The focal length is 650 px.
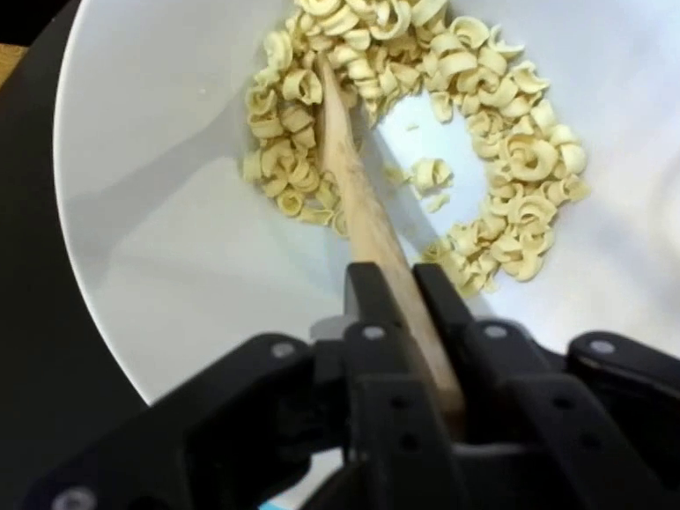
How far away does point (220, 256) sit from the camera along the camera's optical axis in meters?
0.357

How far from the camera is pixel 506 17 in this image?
1.076 ft

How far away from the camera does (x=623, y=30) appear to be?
283mm

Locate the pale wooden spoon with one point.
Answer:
[365, 210]

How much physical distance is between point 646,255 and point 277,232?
0.200 metres

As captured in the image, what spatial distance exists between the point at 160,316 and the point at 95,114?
9.9 centimetres

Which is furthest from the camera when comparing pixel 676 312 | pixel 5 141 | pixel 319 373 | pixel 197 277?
pixel 5 141

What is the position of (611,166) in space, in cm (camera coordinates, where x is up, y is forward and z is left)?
(4.3, 32.4, -13.0)

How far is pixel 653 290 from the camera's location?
0.293 meters

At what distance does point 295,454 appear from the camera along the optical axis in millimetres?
124

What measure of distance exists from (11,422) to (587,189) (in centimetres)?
44.2

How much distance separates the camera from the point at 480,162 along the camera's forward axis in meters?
0.377

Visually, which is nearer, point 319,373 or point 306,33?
point 319,373

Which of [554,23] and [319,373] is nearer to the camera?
[319,373]

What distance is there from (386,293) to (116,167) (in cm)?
19.0

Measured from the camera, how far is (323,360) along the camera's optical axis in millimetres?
128

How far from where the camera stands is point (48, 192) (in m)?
0.440

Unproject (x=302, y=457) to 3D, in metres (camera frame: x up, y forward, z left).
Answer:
(-0.039, 0.125, 0.007)
